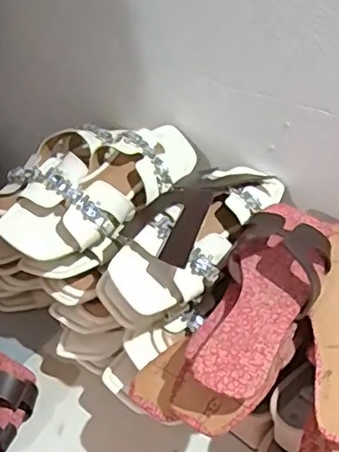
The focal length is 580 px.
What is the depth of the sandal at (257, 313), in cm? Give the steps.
Edge pixels: (305, 213), (212, 390)
True span: about 18.4 cm
Span in the image = sqrt((305 - 212)^2 + (390 - 213)^2) = 200 px
Distance = focal length * true span / span in the image = 580 * 18.4 / 200 = 53.4 cm
